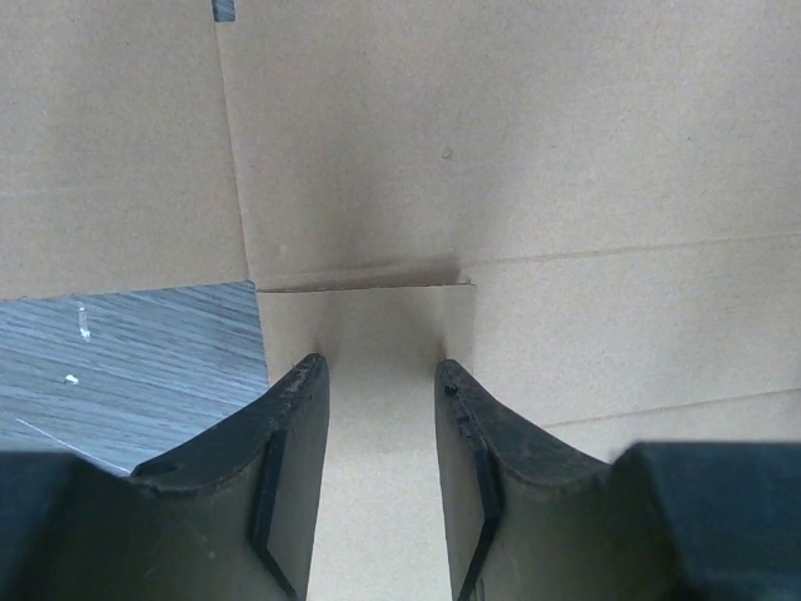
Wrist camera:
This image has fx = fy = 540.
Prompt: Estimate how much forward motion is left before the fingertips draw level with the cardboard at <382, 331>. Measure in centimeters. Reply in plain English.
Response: The along-axis distance from the fingertips to the cardboard at <382, 331> works out to 1.2 centimeters.

